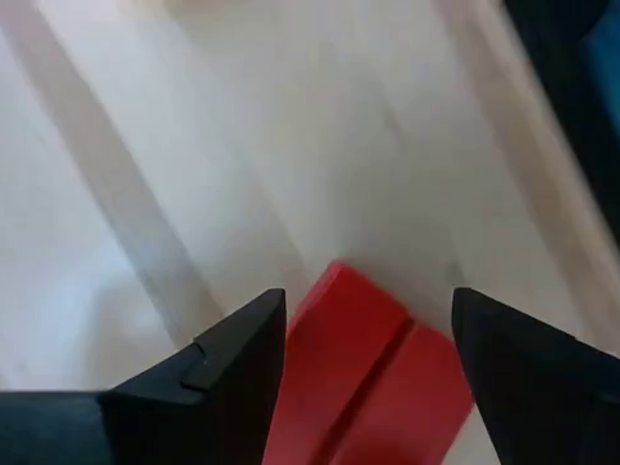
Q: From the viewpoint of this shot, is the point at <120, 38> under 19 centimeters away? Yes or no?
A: yes
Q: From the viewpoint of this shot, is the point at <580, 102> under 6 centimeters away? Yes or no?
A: no
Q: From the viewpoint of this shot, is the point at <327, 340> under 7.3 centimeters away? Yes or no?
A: no
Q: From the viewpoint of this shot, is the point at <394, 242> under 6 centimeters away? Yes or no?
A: no
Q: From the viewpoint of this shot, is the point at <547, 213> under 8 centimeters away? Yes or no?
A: no
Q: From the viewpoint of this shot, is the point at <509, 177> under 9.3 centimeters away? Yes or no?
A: no
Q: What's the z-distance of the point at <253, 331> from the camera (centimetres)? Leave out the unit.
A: 7.8
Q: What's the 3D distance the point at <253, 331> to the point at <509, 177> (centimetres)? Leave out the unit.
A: 10.1
